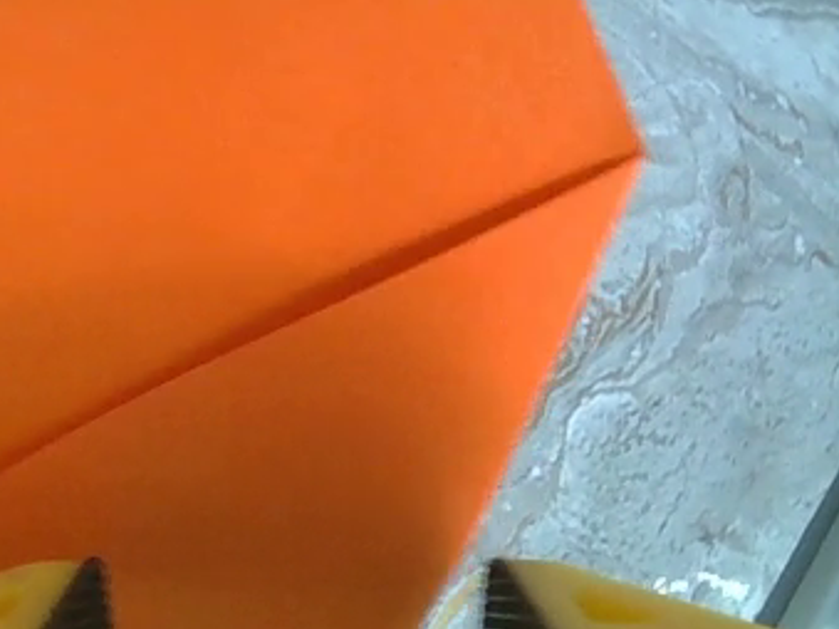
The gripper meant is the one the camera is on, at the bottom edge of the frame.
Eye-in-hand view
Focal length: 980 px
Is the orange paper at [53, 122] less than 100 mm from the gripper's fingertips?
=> yes
